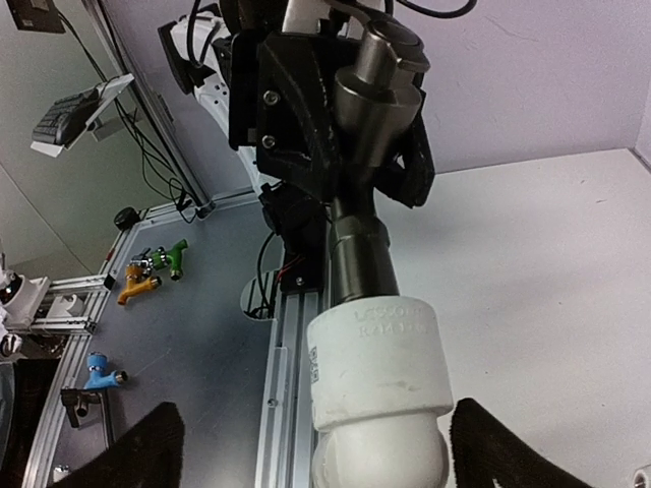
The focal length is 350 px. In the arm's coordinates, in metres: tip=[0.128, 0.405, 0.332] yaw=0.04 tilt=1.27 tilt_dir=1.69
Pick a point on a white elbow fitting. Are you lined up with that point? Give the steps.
White elbow fitting: pixel (380, 381)
Spot straight below the gripper: (325, 419)
Error right in the image ≈ 0.018 m
Error up in the image ≈ -0.001 m
Image right, in the arm's axes = (cos(yaw), sin(yaw)) = (cos(0.04), sin(0.04)) = (0.999, 0.040)
Image up, in the arm's axes = (-sin(yaw), cos(yaw)) = (-0.040, 0.999)
Move = error right × image right + error up × image up = 0.018 × (0.999, 0.040) + (-0.001) × (-0.040, 0.999) = (0.018, 0.000) m
Target = tip + move = (0.128, 0.405) + (0.018, 0.000) = (0.146, 0.405) m
Length of the move = √(0.018² + 0.000²) = 0.018 m
Lined up (within 0.02 m)? 0.018 < 0.02, so yes
